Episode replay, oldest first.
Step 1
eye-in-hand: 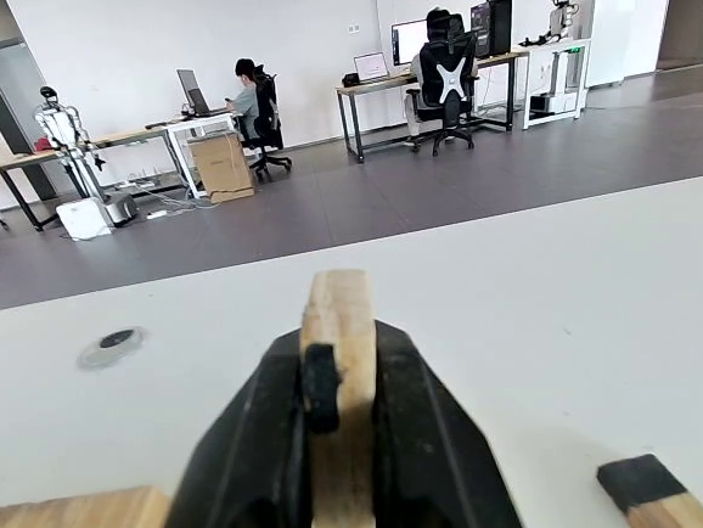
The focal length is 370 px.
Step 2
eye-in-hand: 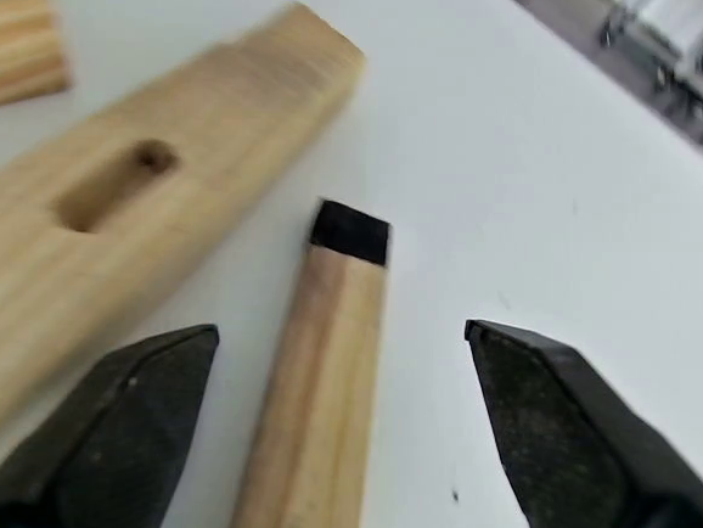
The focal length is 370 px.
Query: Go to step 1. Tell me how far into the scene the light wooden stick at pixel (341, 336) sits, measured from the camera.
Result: 6.9 cm
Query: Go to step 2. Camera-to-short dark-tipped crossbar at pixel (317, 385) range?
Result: 8.9 cm
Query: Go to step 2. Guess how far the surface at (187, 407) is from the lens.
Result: 7.8 cm
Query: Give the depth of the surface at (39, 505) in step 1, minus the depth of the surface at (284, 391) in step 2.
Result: 7.9 cm
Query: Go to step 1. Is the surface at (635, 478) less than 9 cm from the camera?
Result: Nope
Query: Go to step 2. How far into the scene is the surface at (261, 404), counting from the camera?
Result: 9.7 cm
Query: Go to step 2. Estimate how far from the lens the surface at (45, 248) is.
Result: 7.9 cm
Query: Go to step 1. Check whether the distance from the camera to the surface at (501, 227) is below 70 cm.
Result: Yep
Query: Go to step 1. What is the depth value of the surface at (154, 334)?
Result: 32.8 cm
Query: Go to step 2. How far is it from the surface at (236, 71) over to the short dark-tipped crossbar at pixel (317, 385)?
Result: 10.3 cm
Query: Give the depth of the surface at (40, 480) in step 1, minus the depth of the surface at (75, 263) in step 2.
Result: 13.3 cm
